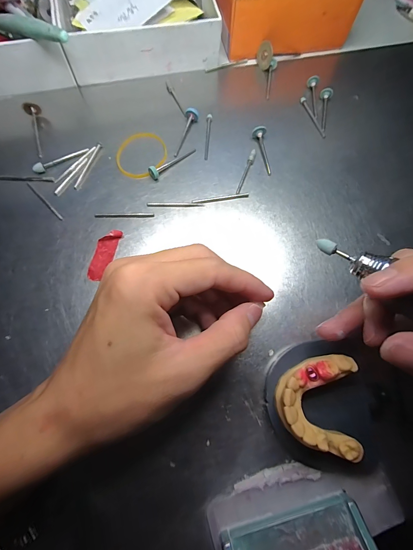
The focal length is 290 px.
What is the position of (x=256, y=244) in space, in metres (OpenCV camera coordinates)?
(0.036, -0.022, 0.212)

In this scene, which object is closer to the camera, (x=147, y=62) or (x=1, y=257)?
(x=1, y=257)

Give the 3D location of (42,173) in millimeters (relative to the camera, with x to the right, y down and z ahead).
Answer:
(-128, -79, 227)

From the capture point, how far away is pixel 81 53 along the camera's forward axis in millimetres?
238

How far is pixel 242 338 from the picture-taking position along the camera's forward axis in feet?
0.460

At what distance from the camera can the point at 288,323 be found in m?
0.195

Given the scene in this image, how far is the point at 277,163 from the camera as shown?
0.237 meters

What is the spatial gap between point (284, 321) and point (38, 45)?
281 mm

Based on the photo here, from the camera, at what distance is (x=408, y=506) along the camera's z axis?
0.165 m

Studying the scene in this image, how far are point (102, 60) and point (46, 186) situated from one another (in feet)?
0.398

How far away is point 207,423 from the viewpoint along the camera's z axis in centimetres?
17.6

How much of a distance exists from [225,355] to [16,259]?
169 millimetres

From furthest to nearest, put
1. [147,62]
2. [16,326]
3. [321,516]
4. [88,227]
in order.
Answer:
[147,62], [88,227], [16,326], [321,516]

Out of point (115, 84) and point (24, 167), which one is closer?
point (24, 167)

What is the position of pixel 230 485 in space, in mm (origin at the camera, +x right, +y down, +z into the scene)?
(14, 121, 167)

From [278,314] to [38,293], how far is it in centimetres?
16.4

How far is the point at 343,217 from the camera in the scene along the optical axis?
0.222 meters

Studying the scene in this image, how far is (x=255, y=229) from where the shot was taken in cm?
21.6

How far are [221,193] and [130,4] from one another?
19.2cm

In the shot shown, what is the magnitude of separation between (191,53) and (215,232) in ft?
0.565

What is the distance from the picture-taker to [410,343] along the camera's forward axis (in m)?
0.115

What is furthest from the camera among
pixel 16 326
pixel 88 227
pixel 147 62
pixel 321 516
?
pixel 147 62

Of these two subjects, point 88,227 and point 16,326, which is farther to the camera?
point 88,227
